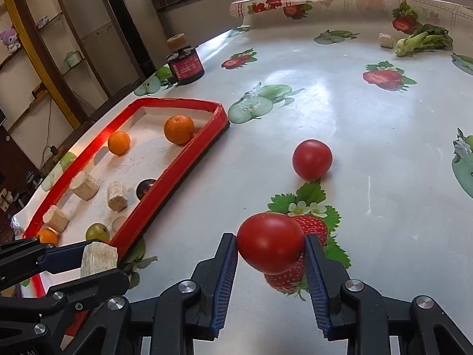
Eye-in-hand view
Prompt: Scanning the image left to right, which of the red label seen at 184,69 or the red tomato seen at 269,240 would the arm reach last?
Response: The red tomato.

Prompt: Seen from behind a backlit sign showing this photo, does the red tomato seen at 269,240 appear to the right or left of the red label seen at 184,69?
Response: Left.

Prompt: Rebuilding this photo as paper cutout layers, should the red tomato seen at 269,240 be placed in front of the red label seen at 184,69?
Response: Yes.

